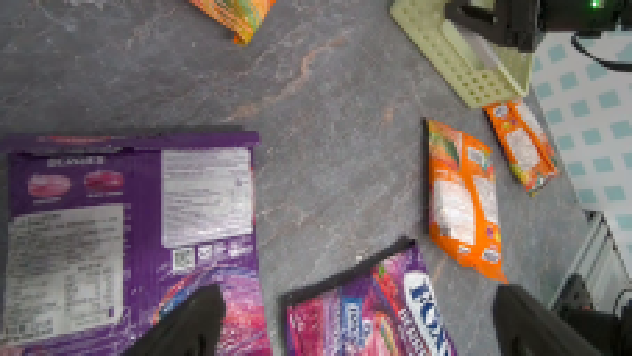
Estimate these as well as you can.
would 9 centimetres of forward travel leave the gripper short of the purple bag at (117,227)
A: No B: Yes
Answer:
A
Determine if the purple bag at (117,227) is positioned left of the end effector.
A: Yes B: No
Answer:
A
